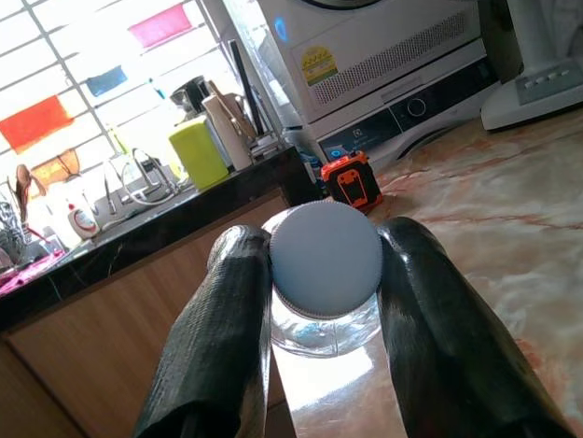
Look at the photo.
Operator: If I'm looking through this camera, how far away is the surface at x=386, y=37?
Robot: 965 mm
Operator: Tell me if the surface at x=441, y=148 is beyond 300 mm from the camera. (Y/N)
Robot: Y
Operator: Between the surface at x=299, y=299 and the surface at x=130, y=324, what's the distance?
Robot: 1207 mm
Operator: Depth estimate for the surface at x=565, y=411, please.
Robot: 207 mm
Operator: From the camera's viewpoint, is the surface at x=130, y=324 closer in than the surface at x=460, y=204? (Y/N)
Robot: N
Operator: Depth to the surface at x=23, y=324, please.
Robot: 1087 mm
